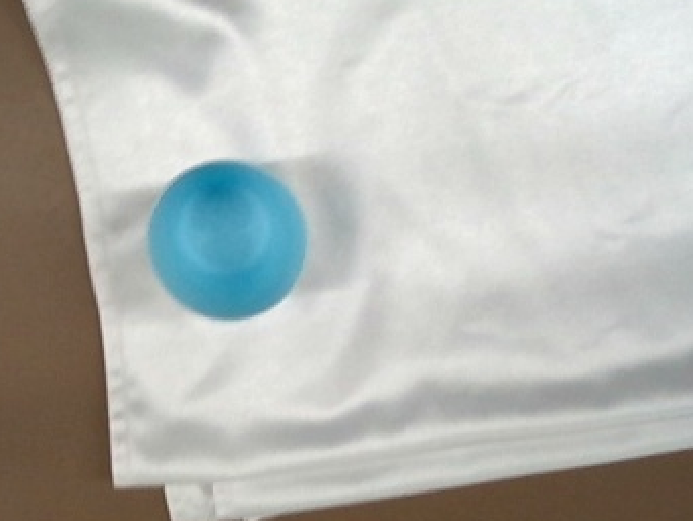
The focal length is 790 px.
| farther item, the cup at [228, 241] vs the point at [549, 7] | The point at [549, 7] |
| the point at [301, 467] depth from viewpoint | 46.4 cm |
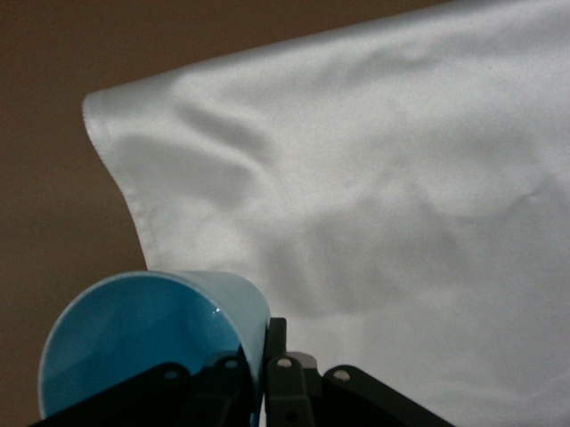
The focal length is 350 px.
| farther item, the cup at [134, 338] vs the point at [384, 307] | The point at [384, 307] |
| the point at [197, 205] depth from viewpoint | 25.3 cm |
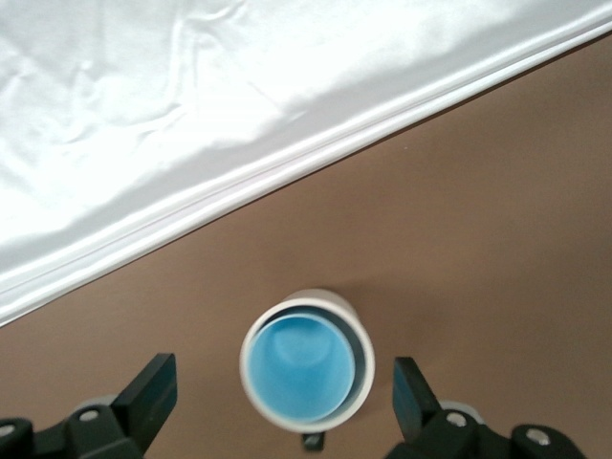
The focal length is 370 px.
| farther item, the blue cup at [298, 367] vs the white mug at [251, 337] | The blue cup |
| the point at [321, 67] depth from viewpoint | 34.5 cm |
